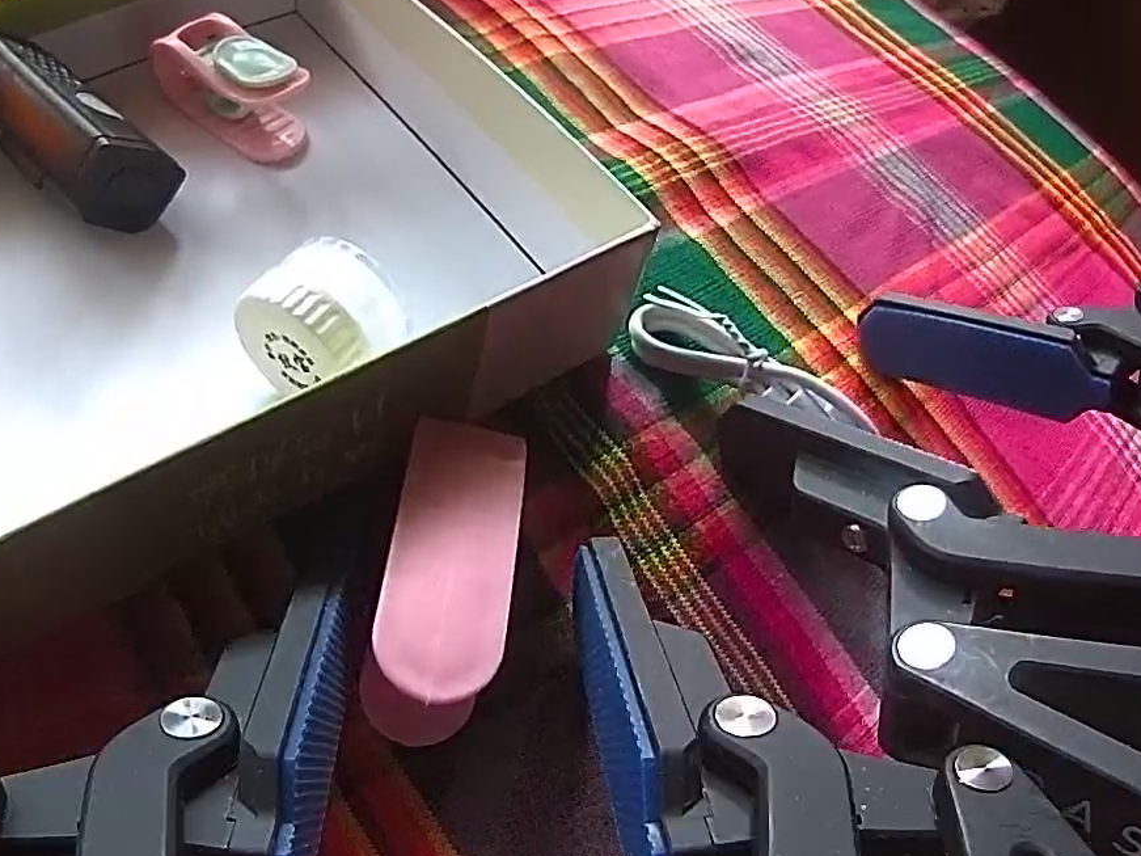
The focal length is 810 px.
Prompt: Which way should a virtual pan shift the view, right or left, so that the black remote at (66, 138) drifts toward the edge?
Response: right

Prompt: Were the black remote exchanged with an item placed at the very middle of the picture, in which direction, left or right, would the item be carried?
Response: left

